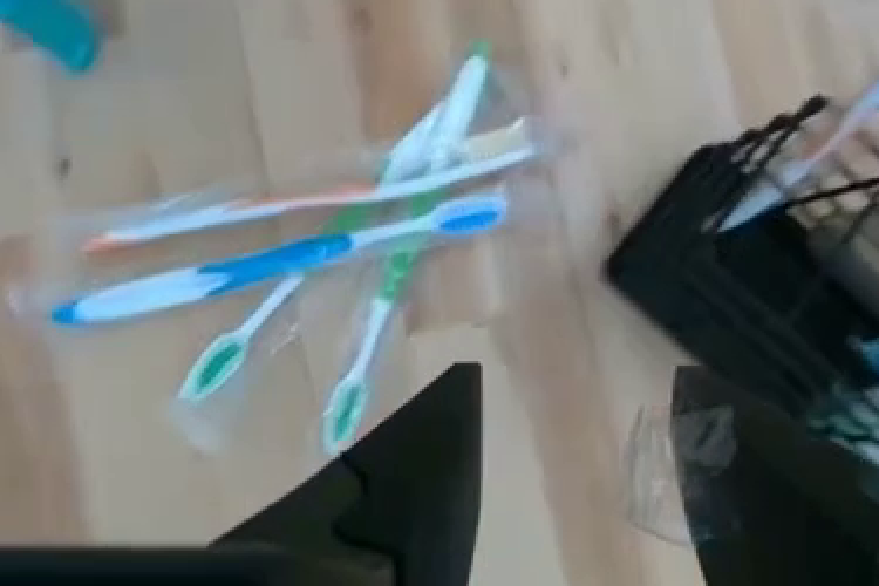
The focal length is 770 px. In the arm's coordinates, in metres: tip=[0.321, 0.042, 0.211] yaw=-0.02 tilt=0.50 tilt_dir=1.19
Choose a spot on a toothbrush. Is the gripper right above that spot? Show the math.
Toothbrush: at (462, 216)
Going straight down, the gripper lands at: (432, 365)
Offset right in the image ≈ 0.010 m
Offset up in the image ≈ 0.062 m
Image right, in the arm's axes = (cos(yaw), sin(yaw)) = (cos(-0.02), sin(-0.02)) = (1.000, -0.020)
Image up, in the arm's axes = (-sin(yaw), cos(yaw)) = (0.020, 1.000)
Move = offset right × image right + offset up × image up = 0.010 × (1.000, -0.020) + 0.062 × (0.020, 1.000) = (0.011, 0.062) m
Goal = tip + move = (0.321, 0.042) + (0.011, 0.062) = (0.332, 0.104) m
Distance to move = √(0.011² + 0.062²) = 0.063 m
Lined up (within 0.02 m)? 0.063 ≥ 0.02, so no
